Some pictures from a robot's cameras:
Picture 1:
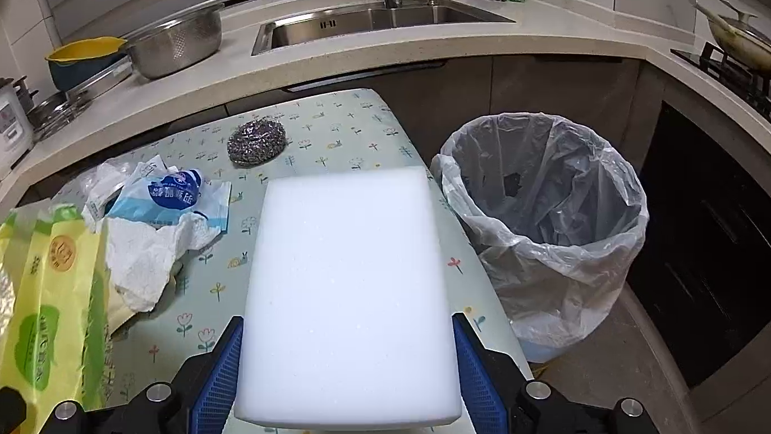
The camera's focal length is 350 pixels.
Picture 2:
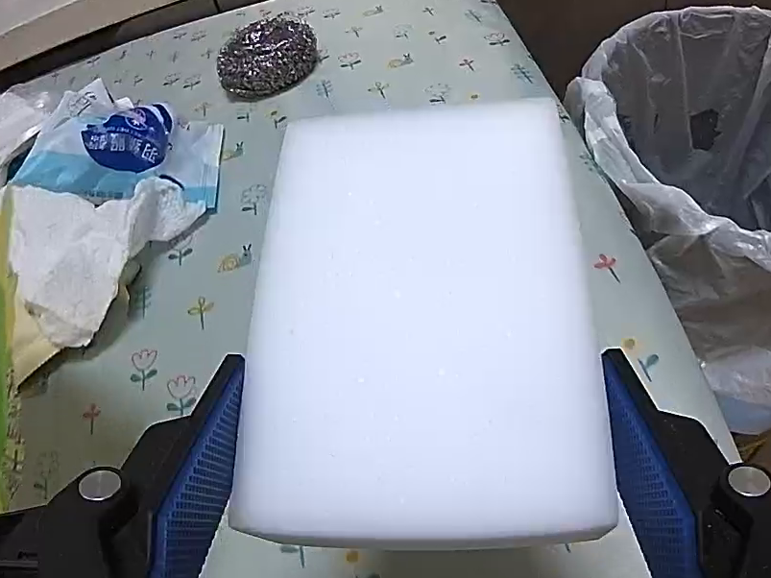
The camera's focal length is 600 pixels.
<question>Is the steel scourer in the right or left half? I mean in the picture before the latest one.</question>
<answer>Left.</answer>
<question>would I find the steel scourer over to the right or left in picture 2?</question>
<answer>Left.</answer>
